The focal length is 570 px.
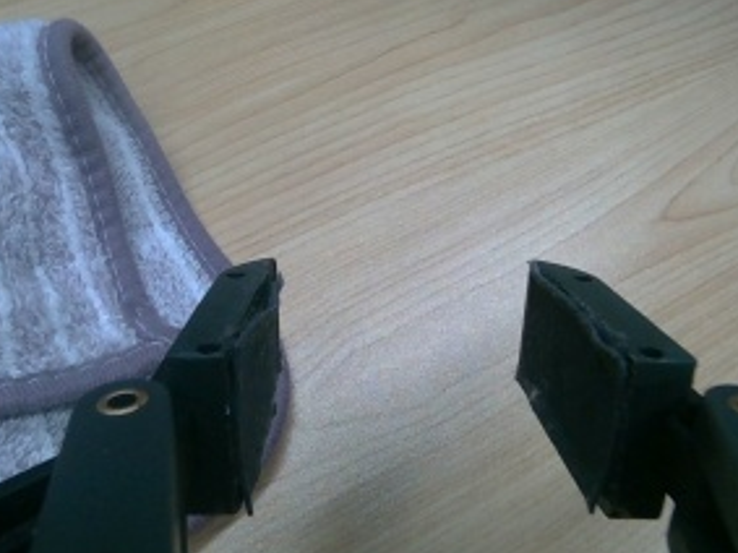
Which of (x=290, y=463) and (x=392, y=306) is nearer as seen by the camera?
(x=290, y=463)

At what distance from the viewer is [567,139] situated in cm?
20.1

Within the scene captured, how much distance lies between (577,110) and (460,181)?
0.059m

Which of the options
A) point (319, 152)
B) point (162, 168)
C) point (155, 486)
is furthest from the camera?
point (319, 152)

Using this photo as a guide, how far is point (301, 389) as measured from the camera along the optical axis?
0.474 ft

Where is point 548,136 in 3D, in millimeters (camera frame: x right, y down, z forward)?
(63, -49, 202)

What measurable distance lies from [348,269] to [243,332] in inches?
3.56

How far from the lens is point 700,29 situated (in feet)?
0.790

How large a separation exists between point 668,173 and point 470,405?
11.0 cm

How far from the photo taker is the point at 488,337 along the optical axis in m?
0.153

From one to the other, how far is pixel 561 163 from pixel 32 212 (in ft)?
0.536

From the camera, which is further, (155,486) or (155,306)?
(155,306)

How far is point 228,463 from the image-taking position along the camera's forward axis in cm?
7.4

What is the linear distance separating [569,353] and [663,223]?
0.370 ft

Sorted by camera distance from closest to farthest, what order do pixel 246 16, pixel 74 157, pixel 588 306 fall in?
pixel 588 306 → pixel 74 157 → pixel 246 16

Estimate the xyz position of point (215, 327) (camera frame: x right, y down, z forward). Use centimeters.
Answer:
(-2.1, 0.7, 7.8)

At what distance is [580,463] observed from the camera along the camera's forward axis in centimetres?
8.2

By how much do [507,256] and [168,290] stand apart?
0.099 metres

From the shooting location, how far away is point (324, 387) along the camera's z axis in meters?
0.145

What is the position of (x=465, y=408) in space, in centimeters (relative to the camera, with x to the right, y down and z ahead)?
(2.4, 3.3, 14.1)

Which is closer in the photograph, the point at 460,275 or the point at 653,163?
the point at 460,275

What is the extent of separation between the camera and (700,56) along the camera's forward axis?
22.9cm

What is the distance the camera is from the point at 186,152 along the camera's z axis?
0.654 feet
